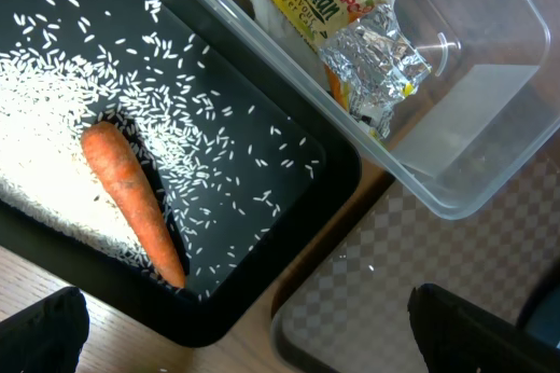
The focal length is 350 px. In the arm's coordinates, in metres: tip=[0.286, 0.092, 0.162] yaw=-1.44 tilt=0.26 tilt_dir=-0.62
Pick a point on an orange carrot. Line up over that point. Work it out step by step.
Orange carrot: at (108, 152)
Spot straight below the gripper: (203, 165)
Error right in the picture ≈ -0.060 m
Error up in the picture ≈ 0.016 m
Picture right, in the arm's axes = (cos(yaw), sin(yaw)) = (cos(-1.44), sin(-1.44)) = (0.130, -0.991)
Picture up, in the arm's axes = (-sin(yaw), cos(yaw)) = (0.991, 0.130)
Move = error right × picture right + error up × picture up = -0.060 × (0.130, -0.991) + 0.016 × (0.991, 0.130) = (0.008, 0.062) m
Goal = tip + move = (0.286, 0.092) + (0.008, 0.062) = (0.294, 0.154) m
Length of the move = √(0.008² + 0.062²) = 0.063 m
Already lined up (within 0.02 m)? 0.063 ≥ 0.02, so no
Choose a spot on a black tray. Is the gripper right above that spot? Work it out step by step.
Black tray: at (194, 321)
Spot straight below the gripper: (203, 165)
Error right in the picture ≈ -0.011 m
Error up in the picture ≈ -0.128 m
Picture right, in the arm's axes = (cos(yaw), sin(yaw)) = (cos(-1.44), sin(-1.44)) = (0.130, -0.991)
Picture up, in the arm's axes = (-sin(yaw), cos(yaw)) = (0.991, 0.130)
Move = error right × picture right + error up × picture up = -0.011 × (0.130, -0.991) + (-0.128) × (0.991, 0.130) = (-0.128, -0.006) m
Goal = tip + move = (0.286, 0.092) + (-0.128, -0.006) = (0.158, 0.086) m
Length of the move = √((-0.128)² + (-0.006)²) = 0.128 m
Lined up (within 0.02 m)? 0.128 ≥ 0.02, so no
